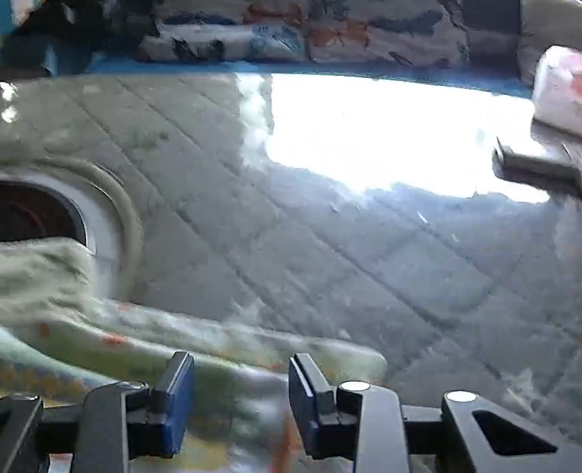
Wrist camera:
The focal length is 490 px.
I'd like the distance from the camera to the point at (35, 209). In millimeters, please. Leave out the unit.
284

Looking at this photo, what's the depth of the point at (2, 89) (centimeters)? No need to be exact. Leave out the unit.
48

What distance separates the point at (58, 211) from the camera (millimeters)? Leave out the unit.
281

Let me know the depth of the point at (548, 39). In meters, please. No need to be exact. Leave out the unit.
1.55

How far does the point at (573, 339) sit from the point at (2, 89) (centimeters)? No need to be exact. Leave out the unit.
59

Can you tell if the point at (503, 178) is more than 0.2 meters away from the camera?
yes

